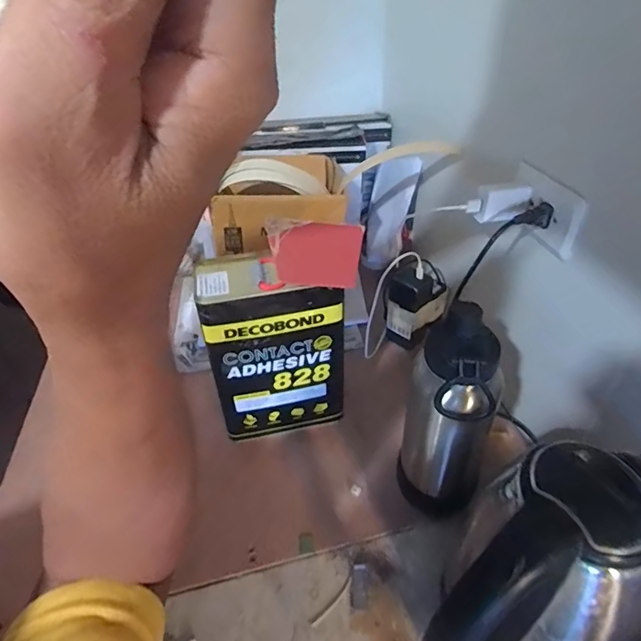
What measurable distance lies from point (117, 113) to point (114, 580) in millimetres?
260

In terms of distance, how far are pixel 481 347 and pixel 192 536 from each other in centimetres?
38.5

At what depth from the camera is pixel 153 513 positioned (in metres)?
0.233

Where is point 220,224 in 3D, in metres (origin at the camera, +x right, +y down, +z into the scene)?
(-0.152, -0.147, 0.671)

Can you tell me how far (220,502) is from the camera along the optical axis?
0.552 metres

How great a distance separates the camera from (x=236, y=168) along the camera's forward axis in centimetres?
66.3

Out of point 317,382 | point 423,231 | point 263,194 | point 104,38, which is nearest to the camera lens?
point 104,38

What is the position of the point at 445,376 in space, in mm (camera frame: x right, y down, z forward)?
(111, 49, 389)

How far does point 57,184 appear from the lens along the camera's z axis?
0.294 feet

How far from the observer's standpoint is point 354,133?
81.8cm

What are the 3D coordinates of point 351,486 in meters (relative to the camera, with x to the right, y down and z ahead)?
(0.039, 0.200, 0.552)

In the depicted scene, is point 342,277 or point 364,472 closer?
point 342,277

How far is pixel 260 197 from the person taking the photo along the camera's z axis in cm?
66.1

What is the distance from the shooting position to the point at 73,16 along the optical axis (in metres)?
0.077

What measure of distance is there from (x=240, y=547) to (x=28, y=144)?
1.697ft

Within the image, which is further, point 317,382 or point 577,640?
point 317,382

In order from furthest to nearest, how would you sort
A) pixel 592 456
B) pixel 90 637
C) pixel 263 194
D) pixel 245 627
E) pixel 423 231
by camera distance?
pixel 423 231 → pixel 263 194 → pixel 245 627 → pixel 592 456 → pixel 90 637

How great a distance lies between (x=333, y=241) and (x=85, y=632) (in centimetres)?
36.9

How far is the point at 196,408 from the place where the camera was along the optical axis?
0.617 meters

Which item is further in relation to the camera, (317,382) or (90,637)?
(317,382)

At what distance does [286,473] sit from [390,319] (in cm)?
29.6

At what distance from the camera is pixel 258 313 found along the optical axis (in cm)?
47.9

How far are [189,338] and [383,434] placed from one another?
1.256 ft
